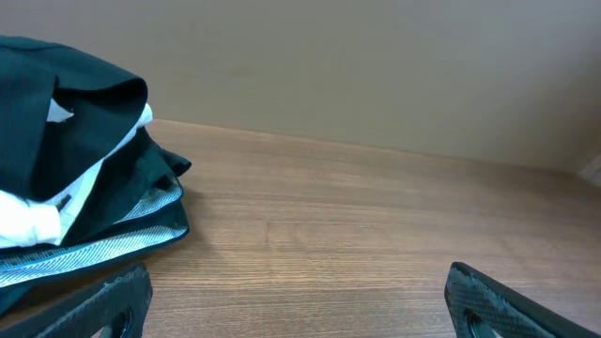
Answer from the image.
Relative to the jaws, the side-to-side position of the fabric seen at (36, 224) is 16.8 cm left.
The fingertips would draw even with the fabric seen at (36, 224) after a forward move of 8.6 cm.
